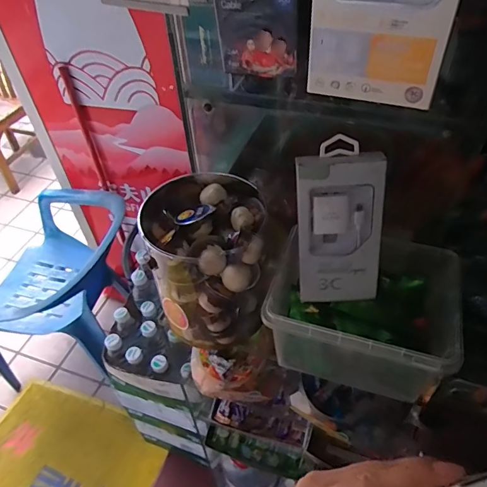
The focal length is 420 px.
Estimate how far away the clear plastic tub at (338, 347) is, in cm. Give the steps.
Edges: (261, 314), (461, 314)
Physical size ≈ 23.7 cm
Size in the image = 461 − 261 = 200 px
Distance from the camera = focal length × physical size ÷ size in the image = 420 × 23.7 ÷ 200 = 49.8 cm
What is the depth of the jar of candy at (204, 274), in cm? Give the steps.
Edges: (205, 172), (205, 349)
Physical size ≈ 22.5 cm
Size in the image = 349 − 172 = 177 px
Distance from the camera = focal length × physical size ÷ size in the image = 420 × 22.5 ÷ 177 = 53.4 cm
